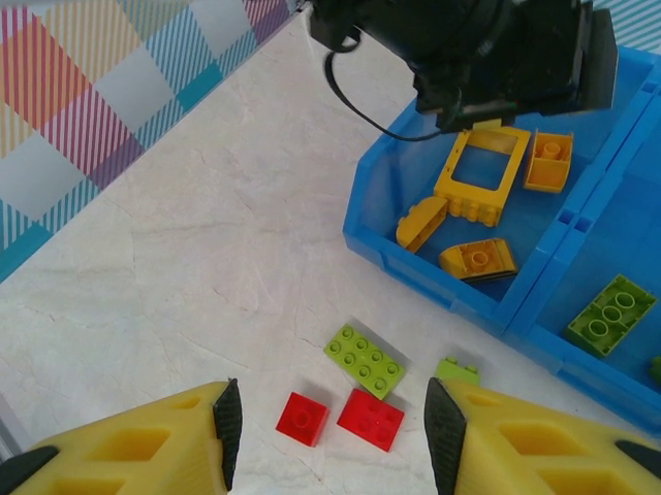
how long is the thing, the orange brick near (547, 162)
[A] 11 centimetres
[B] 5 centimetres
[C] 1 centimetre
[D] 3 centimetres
B

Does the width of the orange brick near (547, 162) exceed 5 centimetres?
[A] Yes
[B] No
B

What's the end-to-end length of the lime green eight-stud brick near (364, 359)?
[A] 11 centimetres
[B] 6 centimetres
B

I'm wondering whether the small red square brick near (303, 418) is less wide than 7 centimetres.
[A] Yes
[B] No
A

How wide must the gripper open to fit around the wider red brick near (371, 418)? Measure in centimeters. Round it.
3 centimetres

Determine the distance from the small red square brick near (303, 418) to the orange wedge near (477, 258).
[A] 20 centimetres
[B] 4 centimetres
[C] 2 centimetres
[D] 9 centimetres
A

